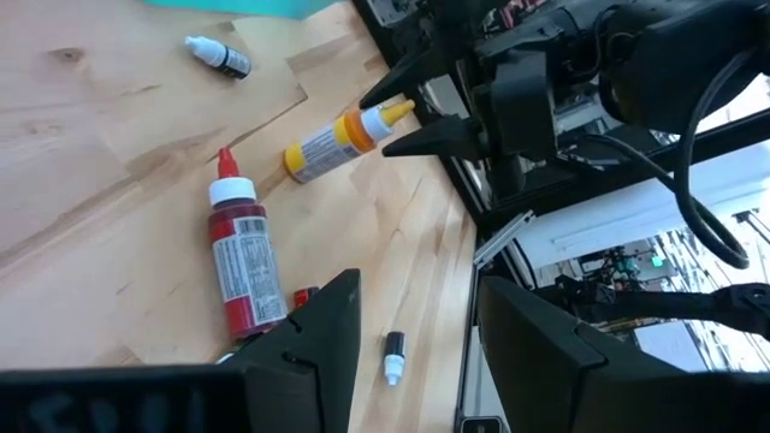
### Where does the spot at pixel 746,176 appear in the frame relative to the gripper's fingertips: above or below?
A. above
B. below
A

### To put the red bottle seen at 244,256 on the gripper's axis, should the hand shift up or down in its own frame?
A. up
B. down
B

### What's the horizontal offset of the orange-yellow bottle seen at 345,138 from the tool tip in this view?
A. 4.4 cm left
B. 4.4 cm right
A

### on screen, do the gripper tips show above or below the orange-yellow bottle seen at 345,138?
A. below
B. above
A

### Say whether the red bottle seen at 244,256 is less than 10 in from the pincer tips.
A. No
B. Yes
B

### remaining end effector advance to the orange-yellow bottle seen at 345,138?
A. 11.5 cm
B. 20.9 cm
B

